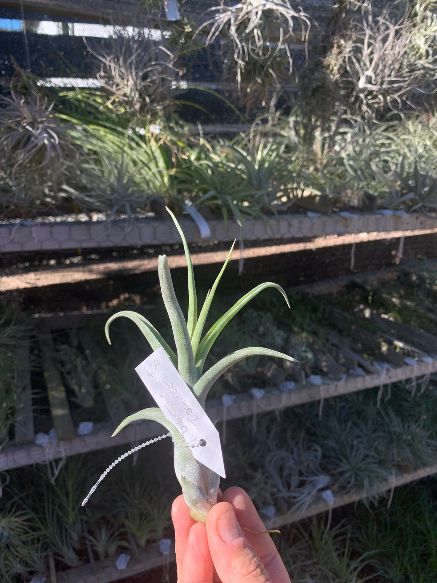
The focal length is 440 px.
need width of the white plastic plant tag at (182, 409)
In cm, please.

1.5

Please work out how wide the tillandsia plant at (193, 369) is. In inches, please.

3.4

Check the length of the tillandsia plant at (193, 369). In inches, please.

5.4

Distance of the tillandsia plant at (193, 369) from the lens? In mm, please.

203

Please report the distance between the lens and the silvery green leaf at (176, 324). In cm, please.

19.0

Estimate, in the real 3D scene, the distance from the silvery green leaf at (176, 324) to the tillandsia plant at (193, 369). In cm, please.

2.6

